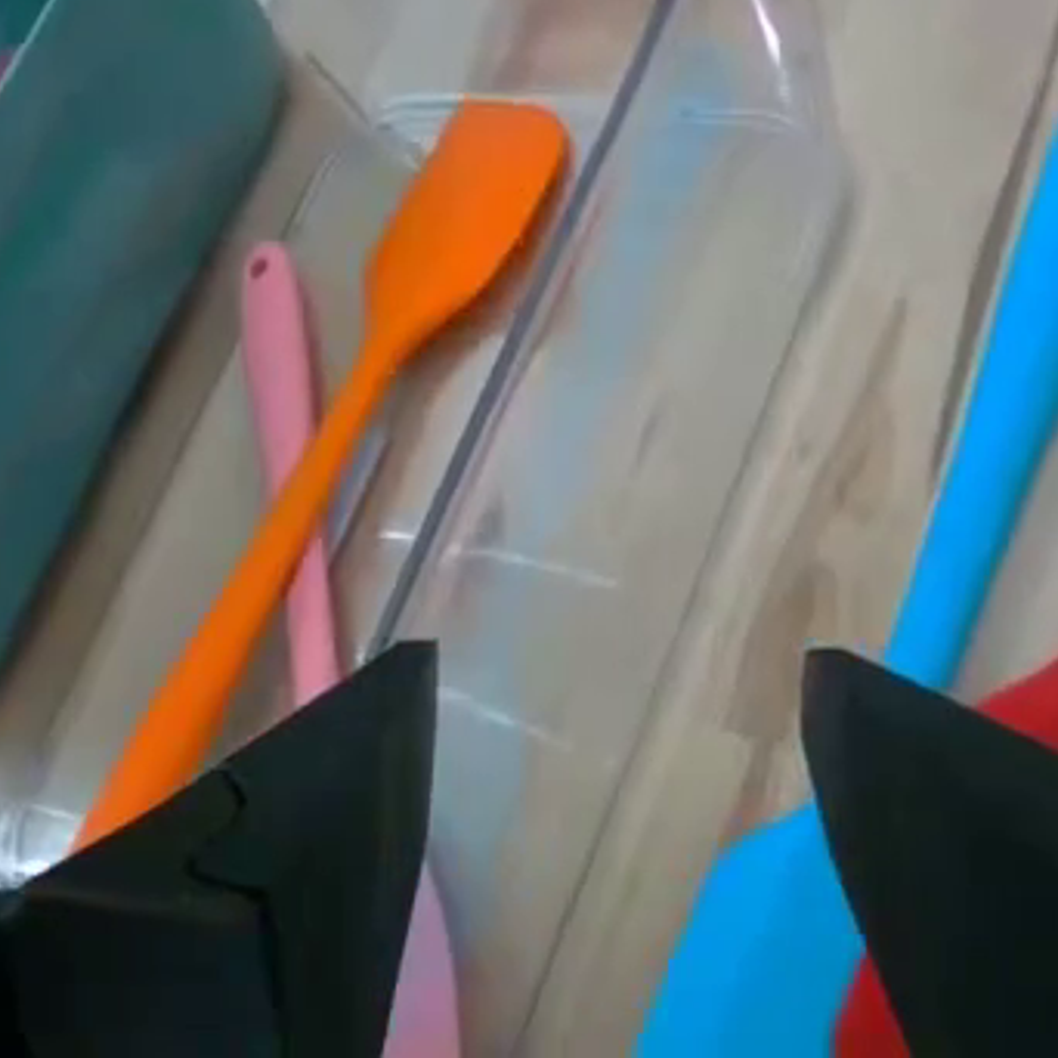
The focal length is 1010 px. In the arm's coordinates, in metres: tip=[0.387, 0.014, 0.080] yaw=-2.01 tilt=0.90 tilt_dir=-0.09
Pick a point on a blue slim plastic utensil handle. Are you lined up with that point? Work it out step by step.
Blue slim plastic utensil handle: pixel (771, 945)
Where the gripper would land if lowered straight down: (761, 807)
Offset right in the picture ≈ 0.000 m
Offset up in the picture ≈ -0.022 m
Picture right, in the arm's axes = (cos(yaw), sin(yaw)) = (cos(-2.01), sin(-2.01)) = (-0.425, -0.905)
Picture up, in the arm's axes = (-sin(yaw), cos(yaw)) = (0.905, -0.425)
Move = offset right * picture right + offset up * picture up = 0.000 * (-0.425, -0.905) + (-0.022) * (0.905, -0.425) = (-0.020, 0.009) m
Target = tip + move = (0.387, 0.014) + (-0.020, 0.009) = (0.367, 0.023) m
Length of the move = sqrt((-0.020)^2 + 0.009^2) = 0.022 m
Lined up (within 0.02 m)? 0.022 >= 0.02, so no
